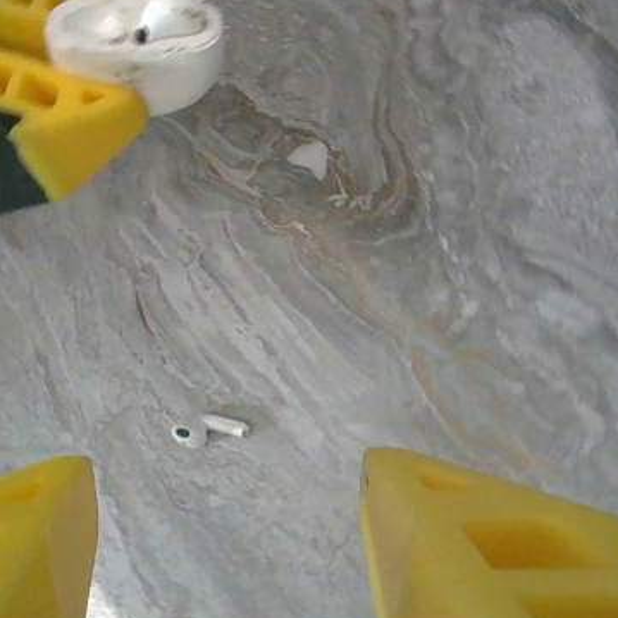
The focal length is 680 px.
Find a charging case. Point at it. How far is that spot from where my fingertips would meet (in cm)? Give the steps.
Where the fingertips would meet: pixel (229, 483), depth ≈ 9.4 cm
Charging case: pixel (136, 23), depth ≈ 17.3 cm
Ahead = object depth − fingertip depth = 17.3 − 9.4 = 7.9 cm
Right of the fingertips ≈ -2.3 cm
Down from the fingertips ≈ -8.8 cm
Total distance = √(ahead² + right² + down²) = √(7.9² + (-2.3)² + (-8.8)²) = 12.0 cm
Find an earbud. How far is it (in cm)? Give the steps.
Position in the image: (190, 434)
Edge pixels: (174, 438), (238, 421)
Span in pixels = √((238 − 174)² + (438 − 421)²) = 66 px
True span ≈ 2.8 cm
Distance = focal length × true span ÷ span in pixels = 680 × 2.8 ÷ 66 = 28.8 cm
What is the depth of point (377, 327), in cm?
29.2
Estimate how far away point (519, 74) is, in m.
0.318
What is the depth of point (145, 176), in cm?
35.9
